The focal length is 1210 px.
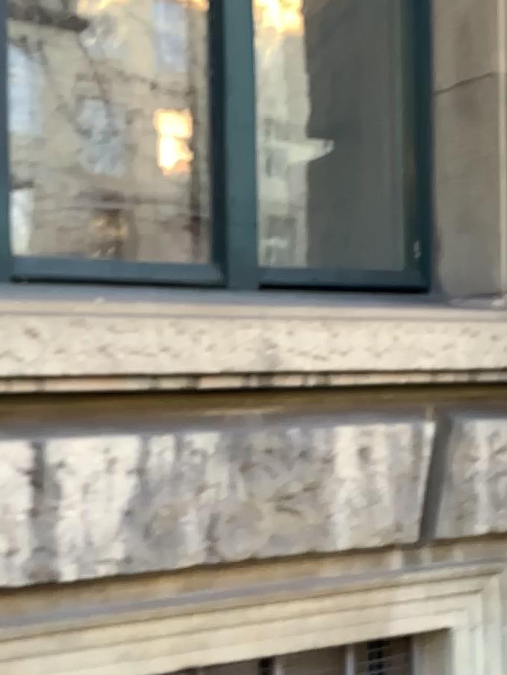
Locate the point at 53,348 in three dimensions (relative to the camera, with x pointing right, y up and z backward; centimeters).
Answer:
(-33, -2, -198)

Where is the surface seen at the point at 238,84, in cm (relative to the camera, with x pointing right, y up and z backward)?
(-3, 53, -254)

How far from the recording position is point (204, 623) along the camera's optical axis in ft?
7.21

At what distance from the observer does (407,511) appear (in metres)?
2.38

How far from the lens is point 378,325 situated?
229cm

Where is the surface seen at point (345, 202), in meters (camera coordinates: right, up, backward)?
(0.28, 0.41, -3.62)

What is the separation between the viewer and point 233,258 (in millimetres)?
2565

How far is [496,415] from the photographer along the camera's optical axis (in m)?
2.43

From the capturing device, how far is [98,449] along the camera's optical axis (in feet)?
6.75

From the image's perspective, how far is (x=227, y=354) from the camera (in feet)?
7.08

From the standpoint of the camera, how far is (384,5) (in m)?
3.51

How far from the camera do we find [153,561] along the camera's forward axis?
6.93ft
